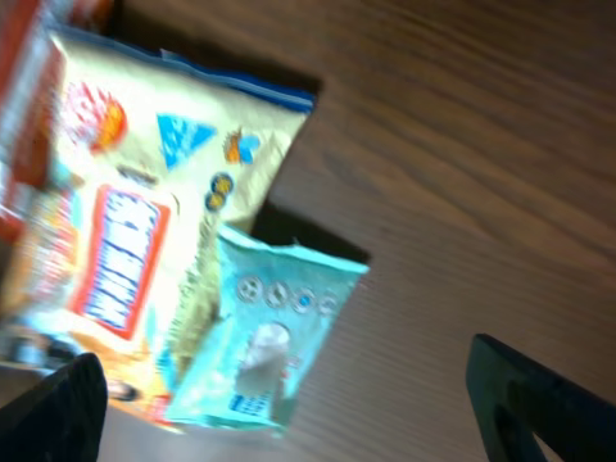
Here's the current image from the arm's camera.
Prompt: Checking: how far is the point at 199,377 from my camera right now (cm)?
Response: The z-distance from the camera to the point at 199,377 is 22.9cm.

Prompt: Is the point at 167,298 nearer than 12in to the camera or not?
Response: Yes.

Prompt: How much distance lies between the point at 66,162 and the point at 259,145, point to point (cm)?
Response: Between the point at 66,162 and the point at 259,145, the distance is 10.2cm.

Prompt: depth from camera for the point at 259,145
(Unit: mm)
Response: Along the camera's viewing axis, the point at 259,145 is 204mm out.

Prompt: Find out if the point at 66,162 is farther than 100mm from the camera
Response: Yes.

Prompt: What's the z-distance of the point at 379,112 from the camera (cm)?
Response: Relative to the camera, the point at 379,112 sits at a depth of 22.4cm.

